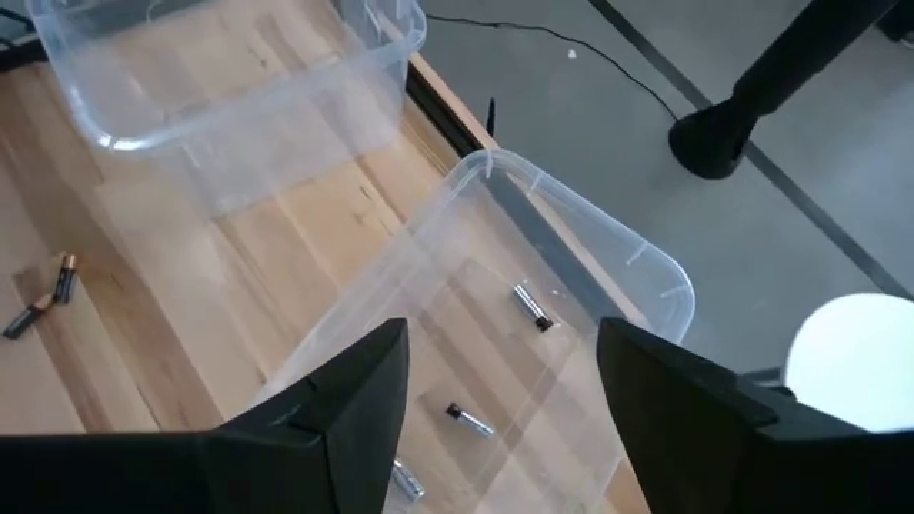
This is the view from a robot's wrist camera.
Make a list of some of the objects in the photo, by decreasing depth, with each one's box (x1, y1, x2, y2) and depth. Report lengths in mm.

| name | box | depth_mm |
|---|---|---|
| black pole | [668, 0, 898, 180] | 1589 |
| white round object | [785, 293, 914, 433] | 696 |
| clear plastic bin | [257, 151, 694, 514] | 457 |
| silver battery | [513, 284, 554, 331] | 447 |
| black and copper battery | [54, 254, 77, 304] | 403 |
| silver battery | [446, 403, 496, 438] | 400 |
| black and copper battery | [3, 294, 53, 340] | 393 |
| clear plastic bin | [29, 0, 427, 214] | 323 |

